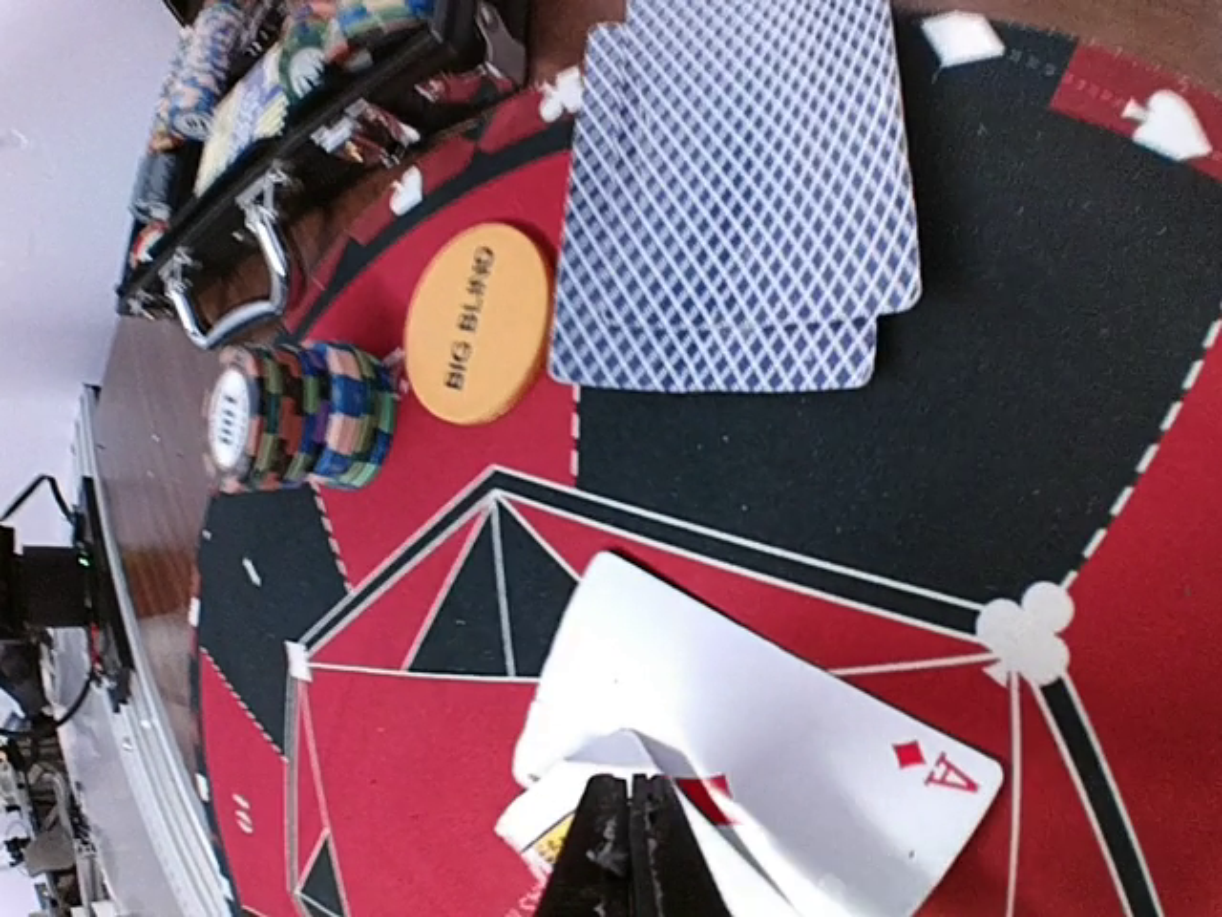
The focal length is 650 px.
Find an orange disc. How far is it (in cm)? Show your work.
Pixel: (482, 304)
Endpoints: (460, 424), (496, 223)
Span in pixels = sqrt((496 - 460)^2 + (424 - 223)^2) = 204 px
Actual span ≈ 4.9 cm
Distance = focal length * actual span / span in pixels = 650 * 4.9 / 204 = 15.6 cm
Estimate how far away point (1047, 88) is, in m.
0.08
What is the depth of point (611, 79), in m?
0.12
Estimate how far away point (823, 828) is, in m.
0.09
